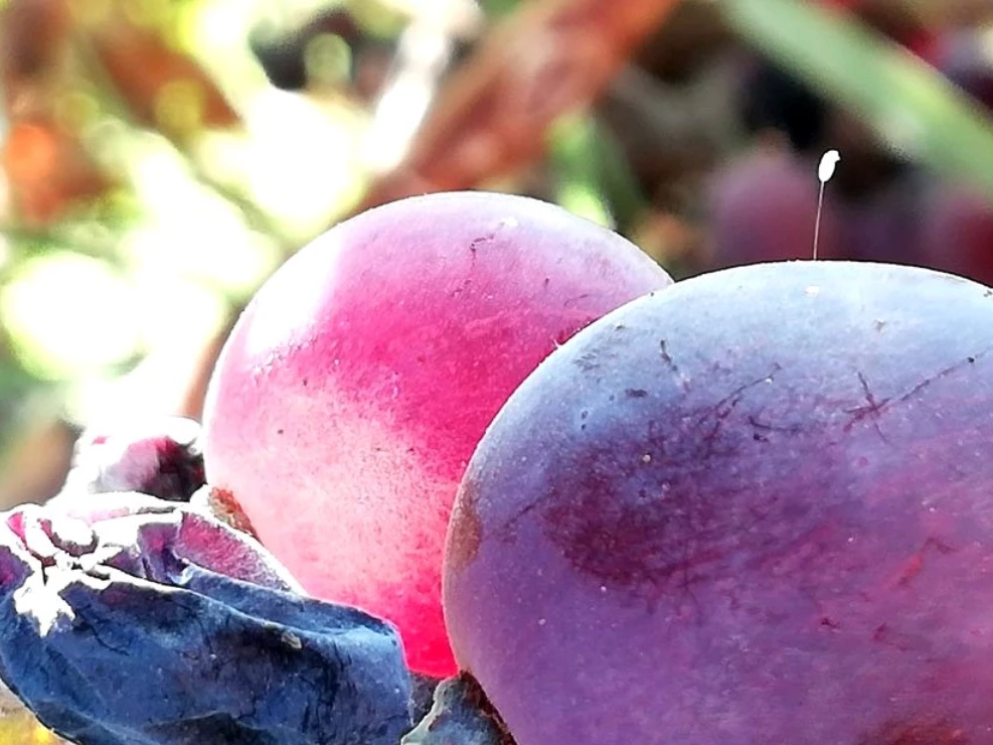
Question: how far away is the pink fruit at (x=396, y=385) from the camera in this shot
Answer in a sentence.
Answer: The pink fruit at (x=396, y=385) sits about 8.5 cm away.

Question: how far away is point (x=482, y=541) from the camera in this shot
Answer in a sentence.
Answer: Point (x=482, y=541) sits about 8.0 cm away.

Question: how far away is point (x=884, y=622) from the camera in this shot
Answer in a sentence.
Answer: Point (x=884, y=622) sits about 7.6 cm away.

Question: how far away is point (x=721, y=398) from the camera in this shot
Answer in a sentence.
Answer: Point (x=721, y=398) sits about 7.8 cm away.

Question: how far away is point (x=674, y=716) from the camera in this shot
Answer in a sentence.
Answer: Point (x=674, y=716) sits about 7.7 cm away.

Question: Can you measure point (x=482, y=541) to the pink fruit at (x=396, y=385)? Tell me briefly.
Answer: Estimated: 0.8 cm.

